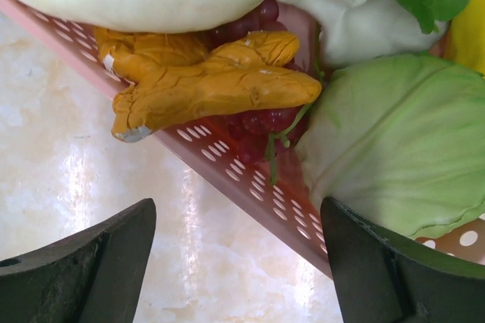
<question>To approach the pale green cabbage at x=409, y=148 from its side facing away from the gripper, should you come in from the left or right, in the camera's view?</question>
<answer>Right</answer>
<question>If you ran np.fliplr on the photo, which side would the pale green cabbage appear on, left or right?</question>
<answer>Left</answer>
